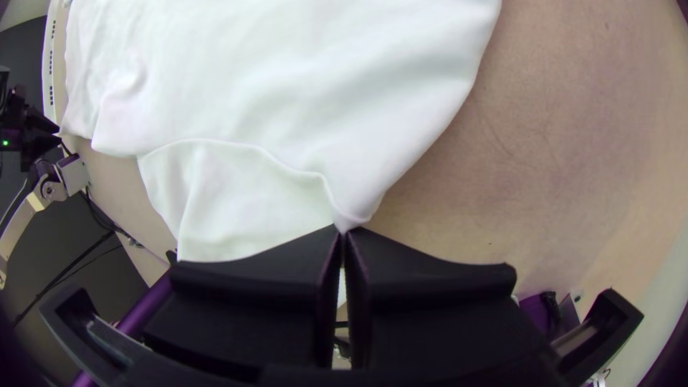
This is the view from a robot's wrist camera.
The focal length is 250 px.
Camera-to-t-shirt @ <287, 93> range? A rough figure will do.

approximately 104 mm

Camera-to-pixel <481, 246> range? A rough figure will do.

approximately 120 mm

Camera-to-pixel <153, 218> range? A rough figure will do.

approximately 207 mm

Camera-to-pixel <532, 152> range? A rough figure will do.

approximately 94 mm

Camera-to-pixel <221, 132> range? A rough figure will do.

approximately 124 mm

